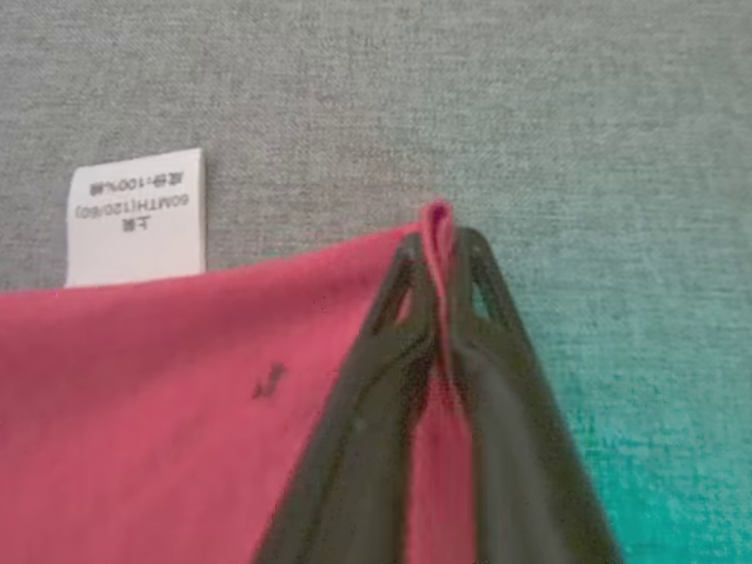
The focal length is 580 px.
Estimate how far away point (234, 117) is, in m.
0.12
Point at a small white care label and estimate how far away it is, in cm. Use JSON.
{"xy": [133, 198], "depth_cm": 11.4}
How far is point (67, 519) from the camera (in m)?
0.09
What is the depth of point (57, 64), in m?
0.13
